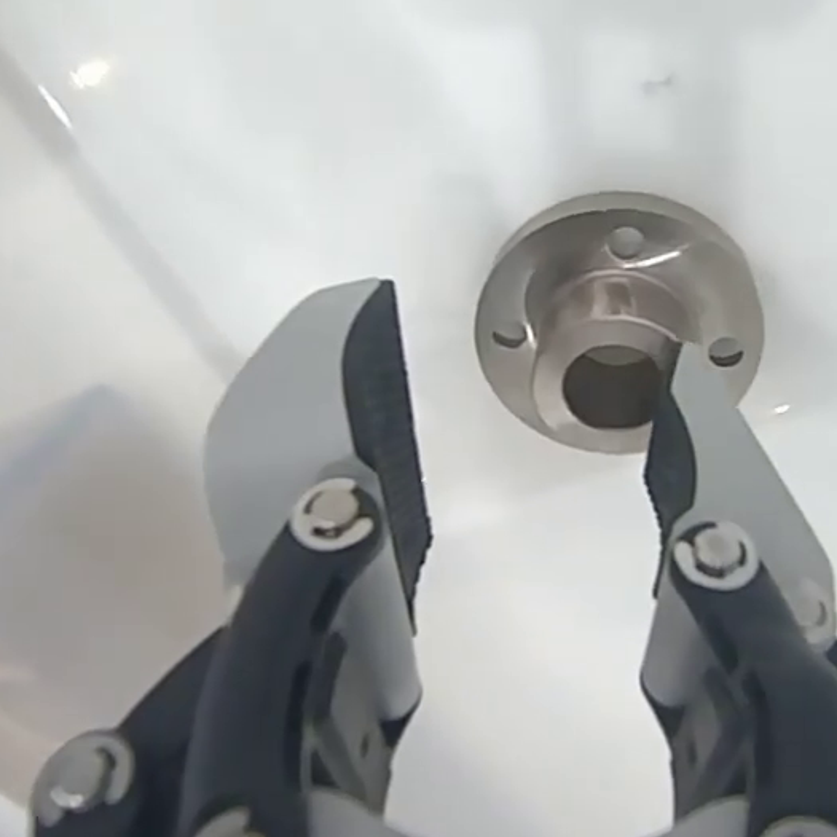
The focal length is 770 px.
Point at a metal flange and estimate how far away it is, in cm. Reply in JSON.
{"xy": [617, 298], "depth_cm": 13.5}
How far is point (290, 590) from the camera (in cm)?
8.2
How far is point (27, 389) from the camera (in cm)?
18.9
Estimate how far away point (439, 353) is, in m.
0.17
